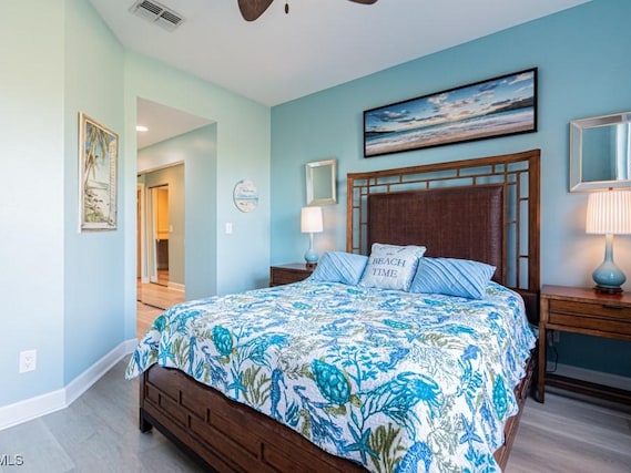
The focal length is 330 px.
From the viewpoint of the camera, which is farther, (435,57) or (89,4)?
(435,57)

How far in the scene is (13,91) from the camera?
6.15 feet

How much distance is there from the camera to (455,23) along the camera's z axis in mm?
2675

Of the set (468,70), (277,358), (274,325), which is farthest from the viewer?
(468,70)

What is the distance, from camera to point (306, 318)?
1.63 meters

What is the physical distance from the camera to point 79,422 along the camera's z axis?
6.30 ft

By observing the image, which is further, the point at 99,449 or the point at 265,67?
the point at 265,67

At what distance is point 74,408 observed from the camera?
81.8 inches

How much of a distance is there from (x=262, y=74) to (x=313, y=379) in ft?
10.8

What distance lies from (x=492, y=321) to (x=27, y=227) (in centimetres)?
267

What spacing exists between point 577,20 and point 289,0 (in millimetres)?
2083

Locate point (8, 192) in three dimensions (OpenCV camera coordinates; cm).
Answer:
(-179, -26, 186)

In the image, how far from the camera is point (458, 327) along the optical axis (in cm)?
148

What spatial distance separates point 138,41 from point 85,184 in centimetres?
143

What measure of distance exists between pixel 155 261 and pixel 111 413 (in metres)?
5.32

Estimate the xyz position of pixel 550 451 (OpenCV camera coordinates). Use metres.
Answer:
(1.21, 1.11, 1.78)

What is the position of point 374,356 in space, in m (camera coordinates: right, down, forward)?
(0.20, 0.40, 1.13)

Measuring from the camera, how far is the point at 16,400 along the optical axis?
6.27ft

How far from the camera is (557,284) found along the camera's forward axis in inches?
102

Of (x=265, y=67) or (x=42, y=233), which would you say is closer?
(x=42, y=233)

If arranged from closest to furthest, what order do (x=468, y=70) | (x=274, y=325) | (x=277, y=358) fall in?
(x=277, y=358) → (x=274, y=325) → (x=468, y=70)

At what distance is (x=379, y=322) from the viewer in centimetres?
157

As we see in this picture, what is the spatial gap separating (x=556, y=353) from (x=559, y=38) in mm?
2379
